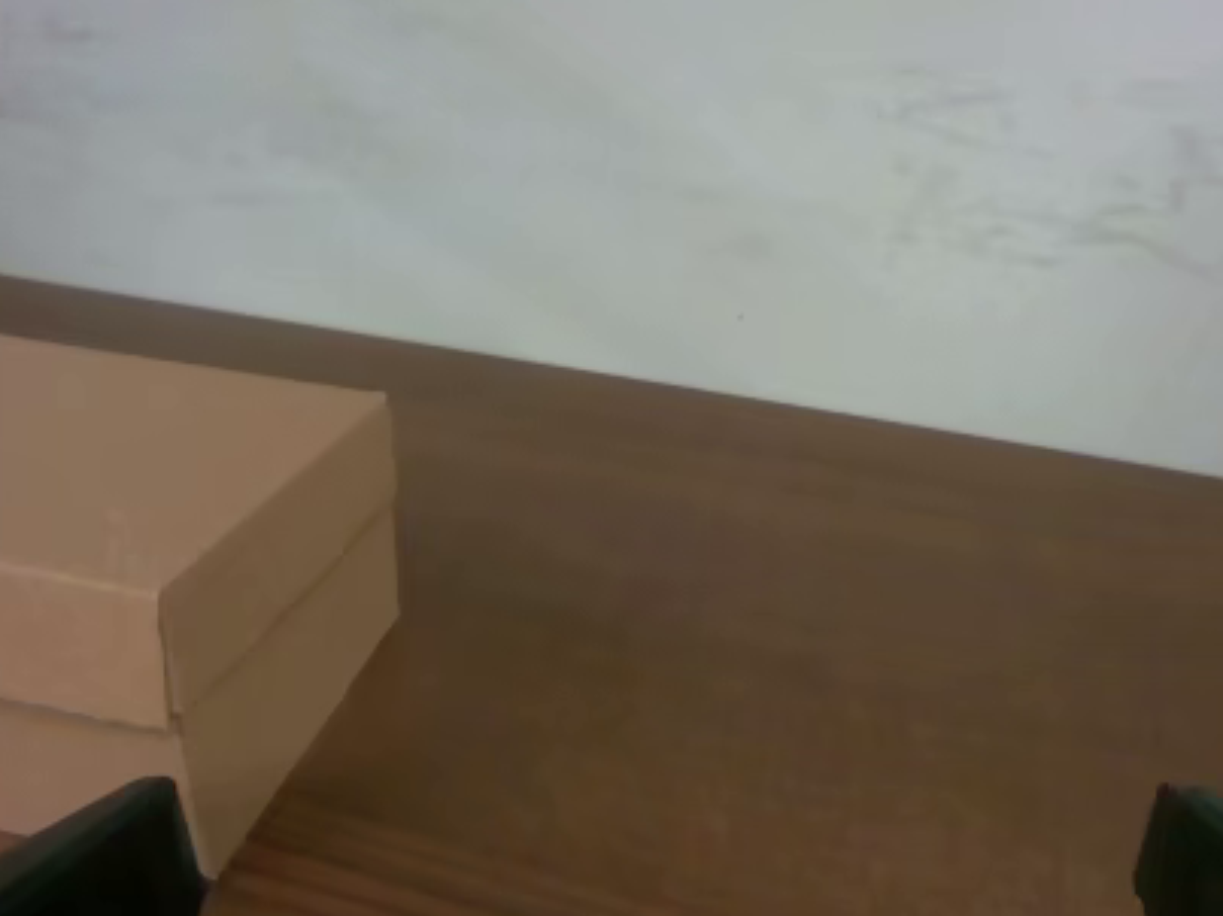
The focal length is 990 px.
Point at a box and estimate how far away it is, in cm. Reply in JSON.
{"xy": [59, 596], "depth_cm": 23.8}
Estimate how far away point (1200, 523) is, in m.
0.541
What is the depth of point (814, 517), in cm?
50.7
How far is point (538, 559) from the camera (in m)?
0.449
